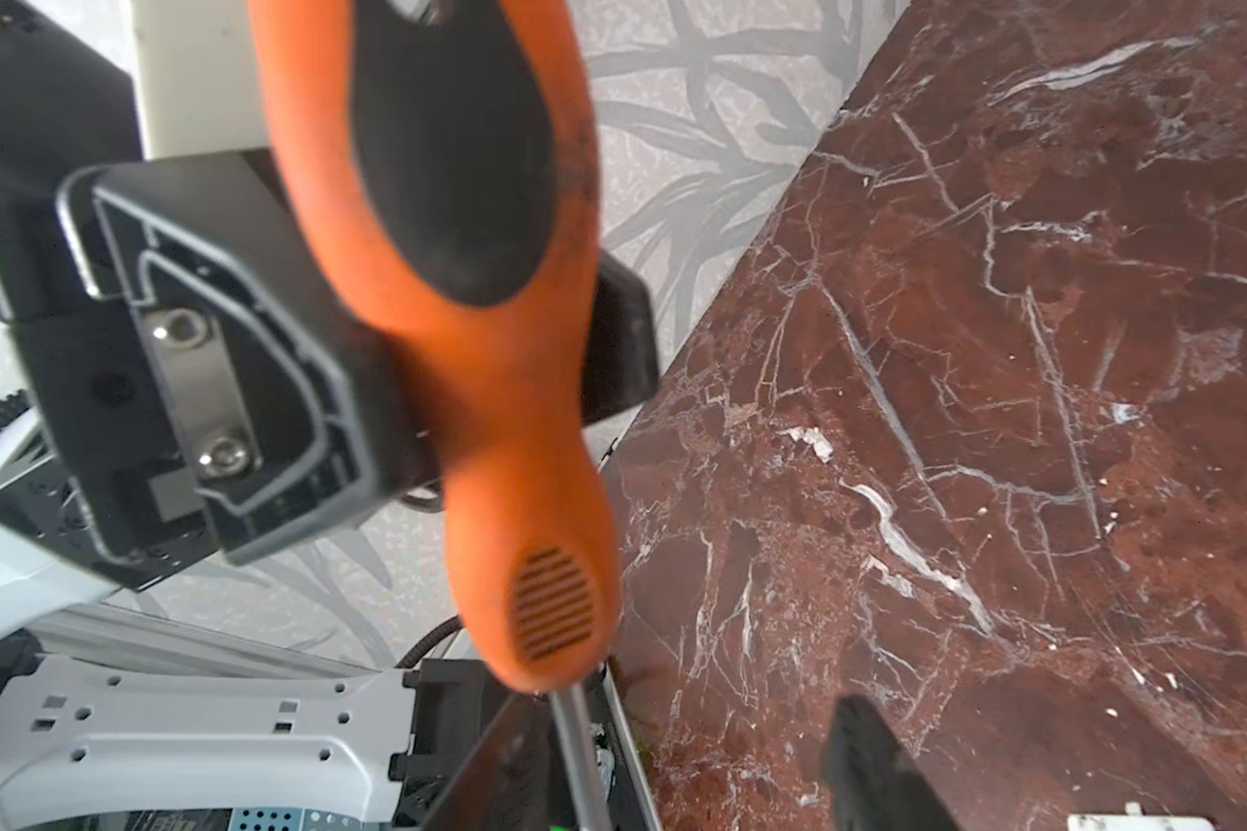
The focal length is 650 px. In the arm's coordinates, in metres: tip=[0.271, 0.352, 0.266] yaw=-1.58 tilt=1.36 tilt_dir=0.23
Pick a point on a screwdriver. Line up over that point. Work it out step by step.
Screwdriver: at (428, 108)
Spot straight below the gripper: (670, 722)
Offset right in the image ~ 0.041 m (as if seen from straight overhead; perspective puts the point's pixel left of the landing spot)
Offset up in the image ~ 0.025 m
Image right, in the arm's axes = (cos(yaw), sin(yaw)) = (cos(-1.58), sin(-1.58)) = (-0.009, -1.000)
Image up, in the arm's axes = (-sin(yaw), cos(yaw)) = (1.000, -0.009)
Move = offset right * image right + offset up * image up = 0.041 * (-0.009, -1.000) + 0.025 * (1.000, -0.009) = (0.025, -0.041) m
Target = tip + move = (0.271, 0.352) + (0.025, -0.041) = (0.296, 0.311) m
Length of the move = sqrt(0.025**2 + (-0.041)**2) = 0.048 m
Lined up to begin with (within 0.02 m)? 0.048 >= 0.02, so no
